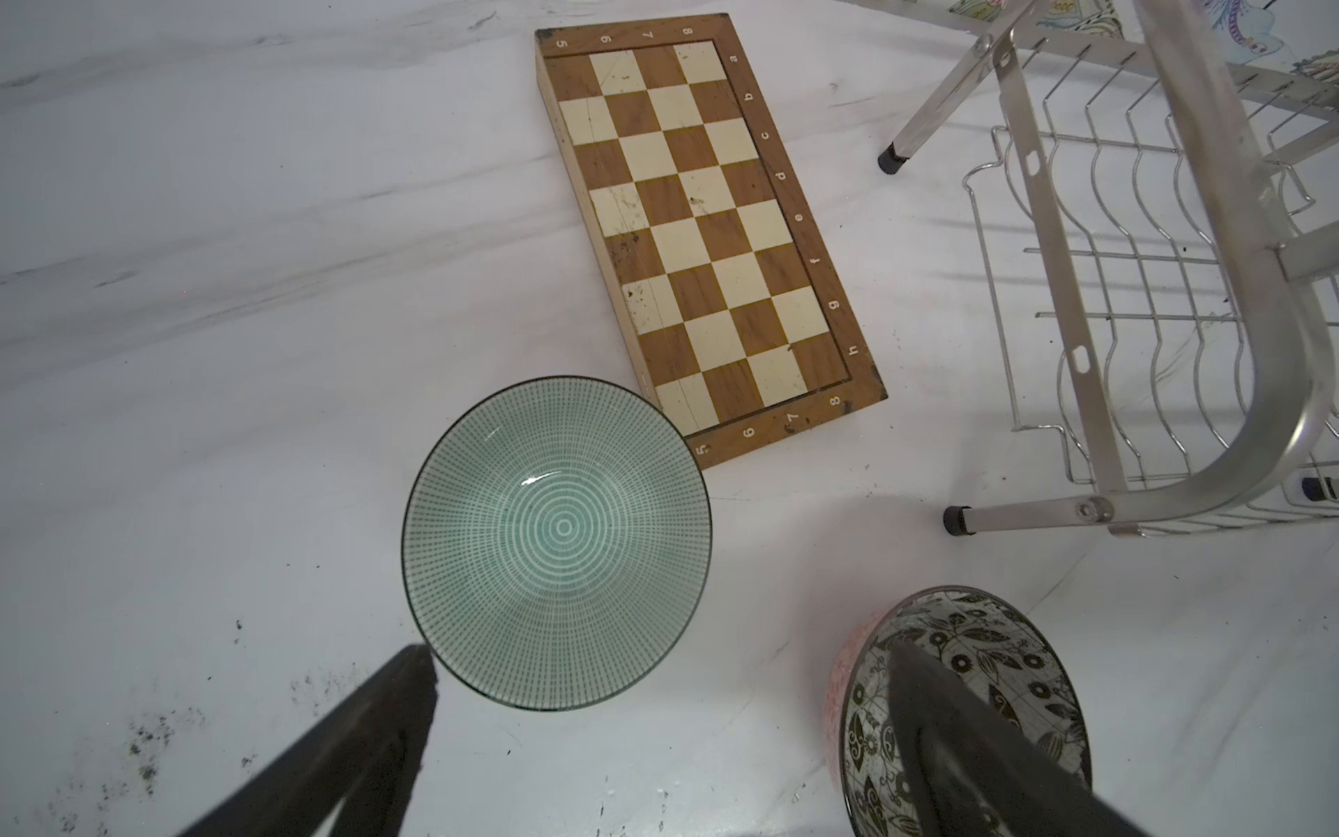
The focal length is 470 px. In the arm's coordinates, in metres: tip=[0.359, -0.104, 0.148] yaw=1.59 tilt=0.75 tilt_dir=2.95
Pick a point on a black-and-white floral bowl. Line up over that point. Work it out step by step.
Black-and-white floral bowl: pixel (1022, 677)
Going straight down, the gripper lands at: (607, 605)
Gap right in the picture ≈ 0.194 m
Gap up in the picture ≈ -0.033 m
Picture right, in the arm's axes = (cos(yaw), sin(yaw)) = (cos(1.59), sin(1.59)) = (-0.019, 1.000)
Picture up, in the arm's axes = (-sin(yaw), cos(yaw)) = (-1.000, -0.019)
Move = gap right × picture right + gap up × picture up = 0.194 × (-0.019, 1.000) + (-0.033) × (-1.000, -0.019) = (0.029, 0.195) m
New position = tip + move = (0.359, -0.104) + (0.029, 0.195) = (0.388, 0.091) m
Distance to move = √(0.029² + 0.195²) = 0.197 m
Lined up before the move (within 0.02 m)? 0.197 ≥ 0.02, so no
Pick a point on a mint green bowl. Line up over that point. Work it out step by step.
Mint green bowl: pixel (556, 539)
Going straight down, the gripper lands at: (607, 605)
Gap right in the picture ≈ -0.022 m
Gap up in the picture ≈ 0.026 m
Picture right, in the arm's axes = (cos(yaw), sin(yaw)) = (cos(1.59), sin(1.59)) = (-0.019, 1.000)
Picture up, in the arm's axes = (-sin(yaw), cos(yaw)) = (-1.000, -0.019)
Move = gap right × picture right + gap up × picture up = -0.022 × (-0.019, 1.000) + 0.026 × (-1.000, -0.019) = (-0.026, -0.022) m
New position = tip + move = (0.359, -0.104) + (-0.026, -0.022) = (0.333, -0.126) m
Distance to move = √((-0.026)² + (-0.022)²) = 0.034 m
Lined up before the move (within 0.02 m)? 0.034 ≥ 0.02, so no
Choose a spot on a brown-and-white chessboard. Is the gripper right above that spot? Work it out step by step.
Brown-and-white chessboard: pixel (710, 232)
Going straight down, the gripper lands at: (607, 605)
Gap right in the picture ≈ 0.049 m
Gap up in the picture ≈ 0.174 m
Picture right, in the arm's axes = (cos(yaw), sin(yaw)) = (cos(1.59), sin(1.59)) = (-0.019, 1.000)
Picture up, in the arm's axes = (-sin(yaw), cos(yaw)) = (-1.000, -0.019)
Move = gap right × picture right + gap up × picture up = 0.049 × (-0.019, 1.000) + 0.174 × (-1.000, -0.019) = (-0.175, 0.046) m
New position = tip + move = (0.359, -0.104) + (-0.175, 0.046) = (0.184, -0.058) m
Distance to move = √((-0.175)² + 0.046²) = 0.181 m
Lined up (within 0.02 m)? 0.181 ≥ 0.02, so no
